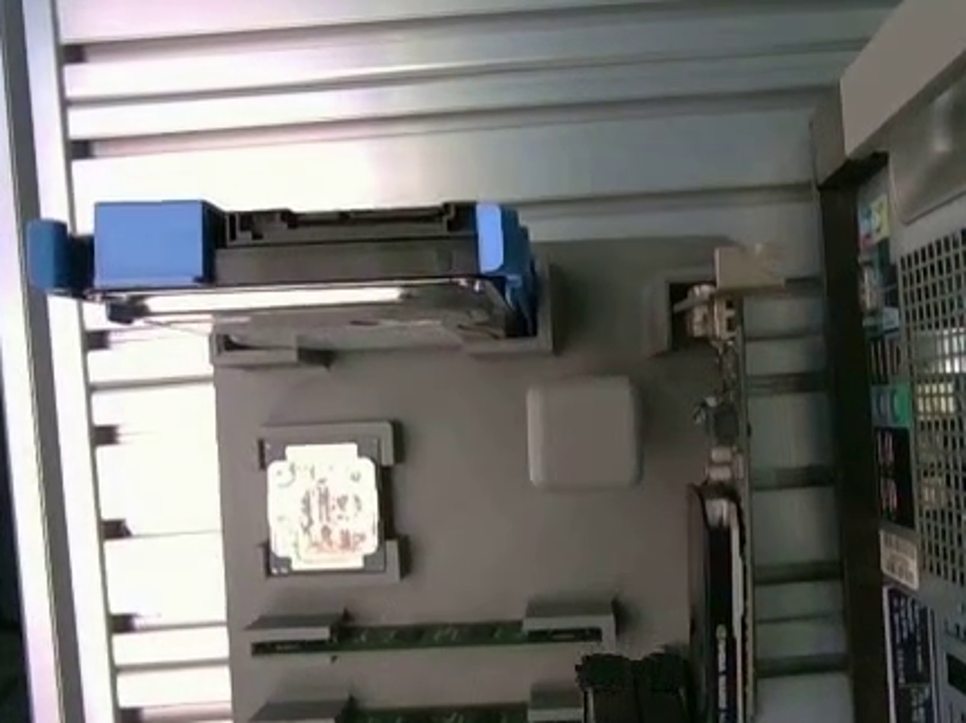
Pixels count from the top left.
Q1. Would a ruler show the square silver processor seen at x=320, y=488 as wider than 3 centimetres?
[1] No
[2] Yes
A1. 2

